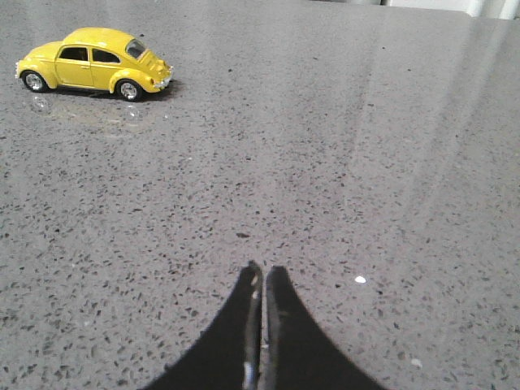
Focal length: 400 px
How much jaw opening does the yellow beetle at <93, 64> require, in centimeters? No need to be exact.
4
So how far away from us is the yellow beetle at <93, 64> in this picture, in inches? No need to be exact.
11
